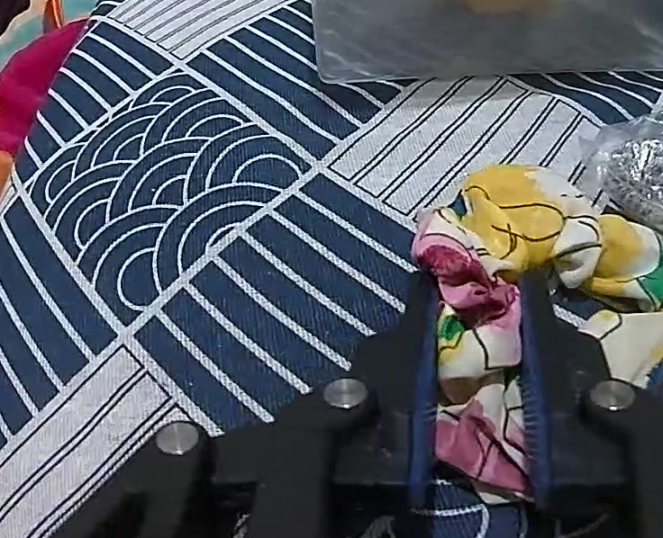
Depth to the spot at (436, 354), please. Use a full sentence. From the viewpoint of this photo, the spot at (436, 354) is 10.4 centimetres away.
Determine whether the spot at (574, 498) or the spot at (178, 76) is closer to the camera. Use a full sentence. Comparing the spot at (574, 498) and the spot at (178, 76), the smaller distance from the camera belongs to the spot at (574, 498).
What depth would a depth sensor at the camera report for the spot at (185, 479)? Use a full sentence. The z-distance from the camera to the spot at (185, 479) is 7.3 centimetres.
Which is nearest the camera out of the spot at (570, 448) and the spot at (431, 7)? Use a full sentence. Of the spot at (570, 448) and the spot at (431, 7), the camera is closer to the spot at (570, 448).
What's the depth of the spot at (389, 480) in this frame? Use a full sentence. Relative to the camera, the spot at (389, 480) sits at a depth of 7.4 centimetres.
